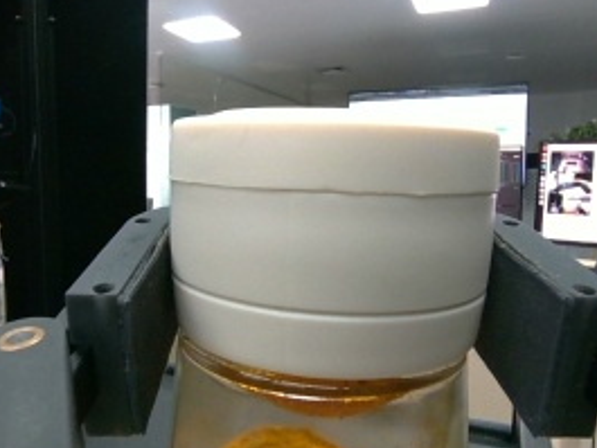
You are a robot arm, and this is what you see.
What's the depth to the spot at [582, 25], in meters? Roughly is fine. 4.55m
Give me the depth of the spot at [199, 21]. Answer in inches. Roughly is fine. 173in
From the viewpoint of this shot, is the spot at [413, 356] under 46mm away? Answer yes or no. No
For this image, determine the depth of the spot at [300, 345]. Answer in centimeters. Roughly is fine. 7cm
